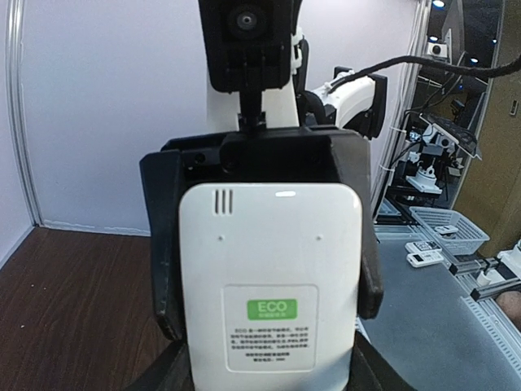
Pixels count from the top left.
In this photo, of the white remote control @ (x=427, y=258) and the small green label, the one closer to the camera is the small green label.
